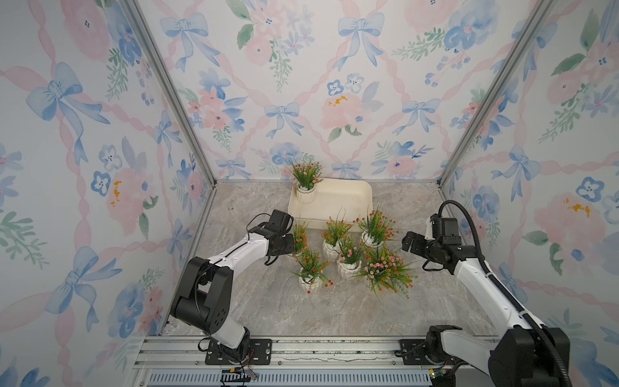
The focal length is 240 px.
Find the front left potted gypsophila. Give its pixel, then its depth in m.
(310, 280), 0.783 m
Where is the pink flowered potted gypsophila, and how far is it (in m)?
(306, 172), 1.042 m
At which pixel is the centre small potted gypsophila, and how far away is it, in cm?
(349, 261), 85.7 cm
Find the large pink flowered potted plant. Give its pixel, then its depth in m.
(385, 269), 0.790 m
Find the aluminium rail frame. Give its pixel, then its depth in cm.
(371, 362), 74.5 cm
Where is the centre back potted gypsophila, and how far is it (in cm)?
(335, 230), 91.1 cm
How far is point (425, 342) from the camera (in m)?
0.768
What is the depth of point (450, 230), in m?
0.651
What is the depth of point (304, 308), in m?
0.846
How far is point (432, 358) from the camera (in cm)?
72.6
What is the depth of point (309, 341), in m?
0.793
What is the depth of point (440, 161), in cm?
118.9
